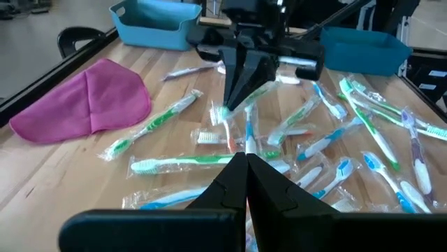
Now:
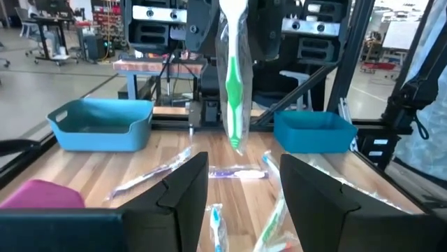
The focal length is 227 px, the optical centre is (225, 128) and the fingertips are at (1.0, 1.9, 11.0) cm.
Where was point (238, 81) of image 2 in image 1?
out of view
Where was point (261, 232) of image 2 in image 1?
[287, 117]
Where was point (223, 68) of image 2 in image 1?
out of view
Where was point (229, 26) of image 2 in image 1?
out of view
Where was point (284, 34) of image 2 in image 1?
out of view
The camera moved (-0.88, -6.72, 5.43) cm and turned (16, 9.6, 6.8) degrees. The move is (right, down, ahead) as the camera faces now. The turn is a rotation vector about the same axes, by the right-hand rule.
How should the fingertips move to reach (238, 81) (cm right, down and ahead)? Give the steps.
Same point in image 1: out of view, so can't triangulate
Depth by eye ~ 15.0 cm
Right of the camera = (x - centre x) * depth / focal length = (238 - 225) * 15.0 / 227 = 0.9 cm
Down from the camera = (y - centre y) * depth / focal length = (81 - 128) * 15.0 / 227 = -3.1 cm
Offset = (right, down, depth) - fingertips = (0.9, -3.1, 15.0) - (1.0, 1.9, 11.0) = (-0.1, -5.0, 4.0) cm
Between the fingers? no
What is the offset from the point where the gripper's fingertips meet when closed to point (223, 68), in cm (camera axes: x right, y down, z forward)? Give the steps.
Same point in image 1: out of view, so can't triangulate
Depth by eye ~ 14.8 cm
Right of the camera = (x - centre x) * depth / focal length = (223 - 225) * 14.8 / 227 = -0.1 cm
Down from the camera = (y - centre y) * depth / focal length = (68 - 128) * 14.8 / 227 = -3.9 cm
Offset = (right, down, depth) - fingertips = (-0.1, -3.9, 14.8) - (1.0, 1.9, 11.0) = (-1.1, -5.8, 3.8) cm
Between the fingers? no
